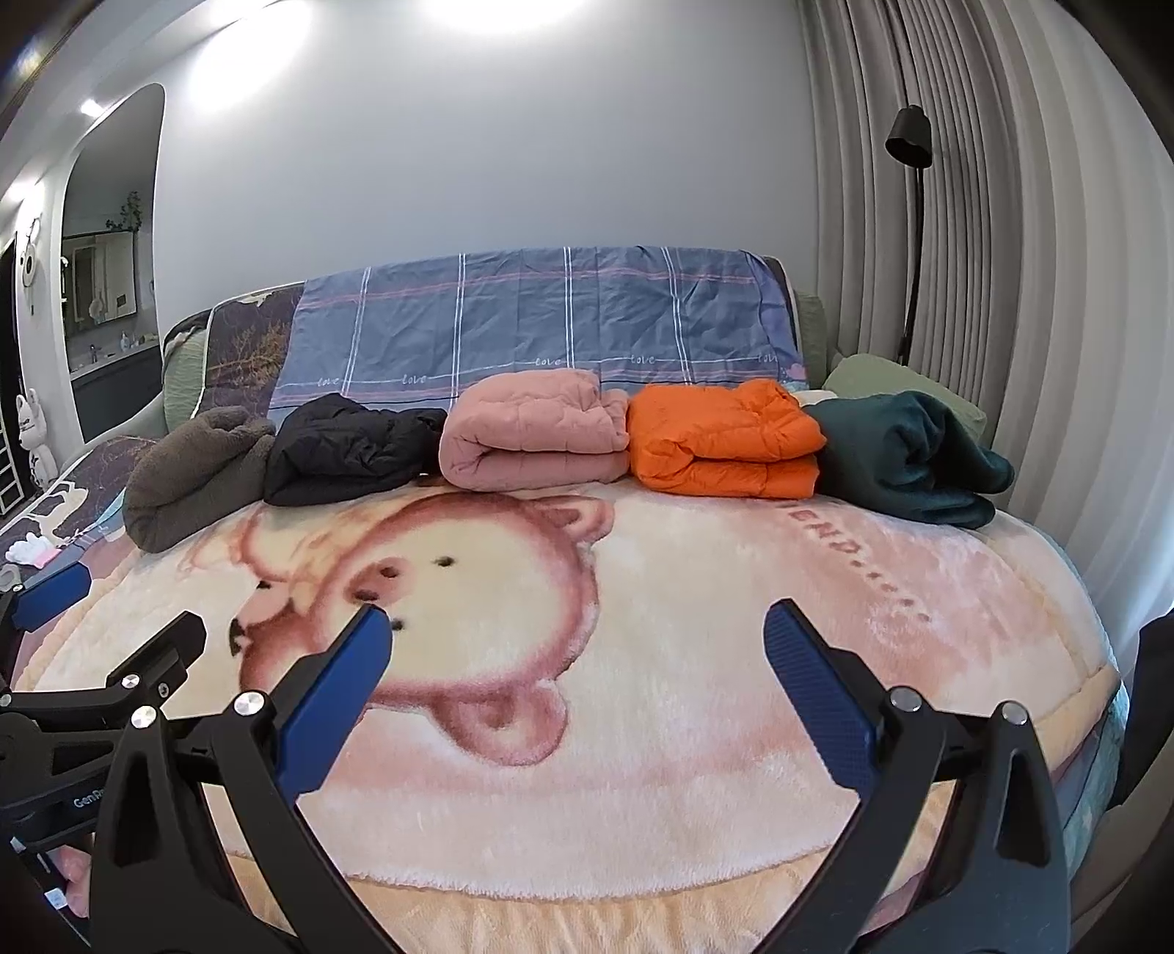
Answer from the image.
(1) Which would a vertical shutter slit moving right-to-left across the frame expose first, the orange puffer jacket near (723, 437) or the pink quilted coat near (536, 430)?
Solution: The orange puffer jacket
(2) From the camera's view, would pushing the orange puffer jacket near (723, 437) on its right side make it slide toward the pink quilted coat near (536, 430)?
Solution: Yes
